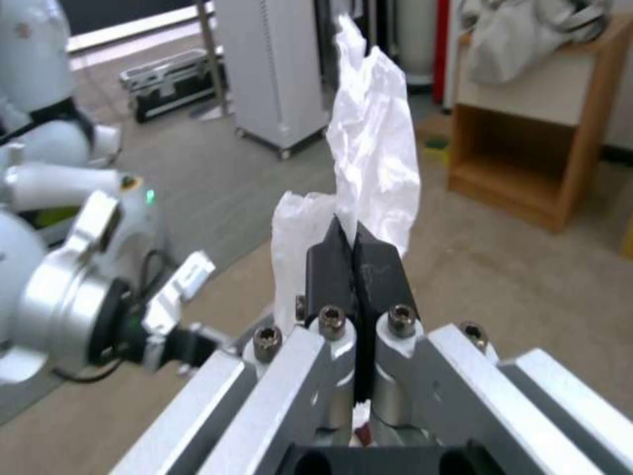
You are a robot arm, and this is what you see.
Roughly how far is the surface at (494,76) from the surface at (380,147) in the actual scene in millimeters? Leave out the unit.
1023
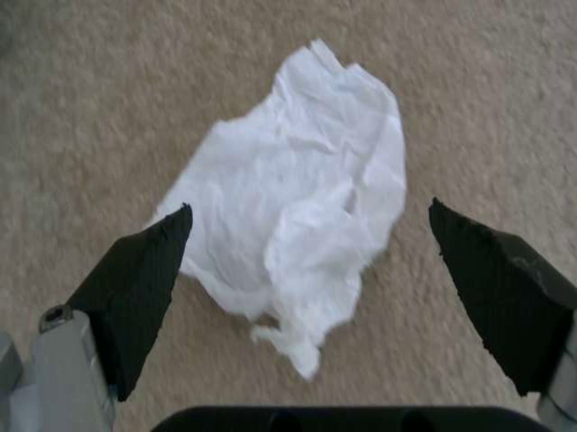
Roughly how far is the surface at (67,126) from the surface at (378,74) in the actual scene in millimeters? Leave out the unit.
163
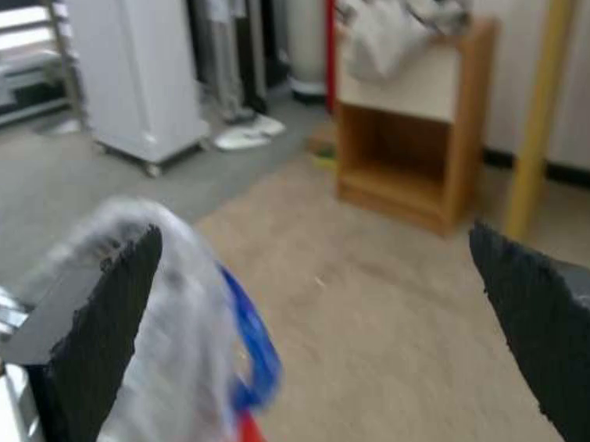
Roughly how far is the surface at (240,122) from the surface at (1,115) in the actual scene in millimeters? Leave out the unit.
1624
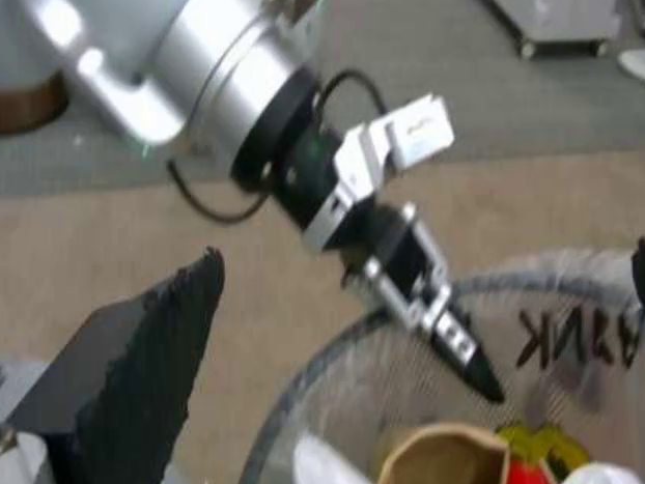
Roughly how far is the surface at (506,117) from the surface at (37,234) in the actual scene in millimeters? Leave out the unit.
1089
